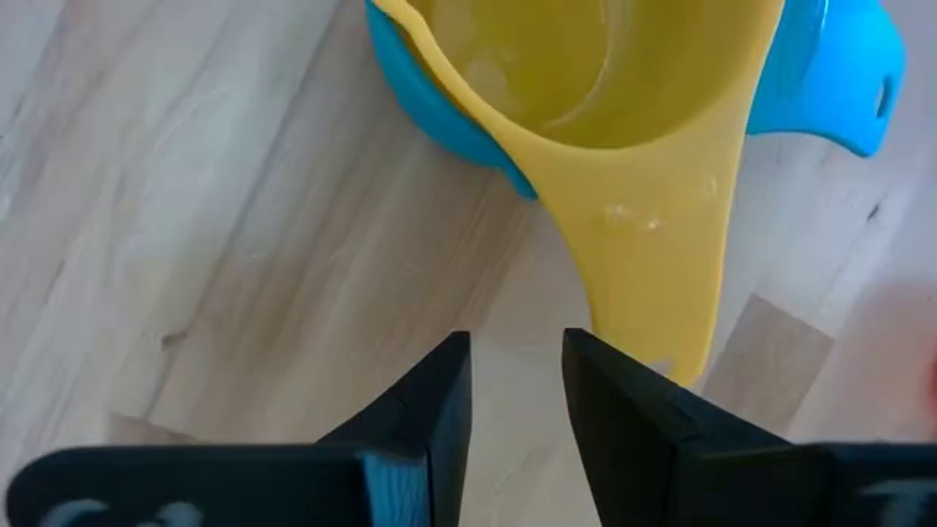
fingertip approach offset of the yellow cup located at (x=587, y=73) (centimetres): 4.6
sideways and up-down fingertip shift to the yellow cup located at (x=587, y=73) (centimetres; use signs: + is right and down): (+2.2, -6.1)
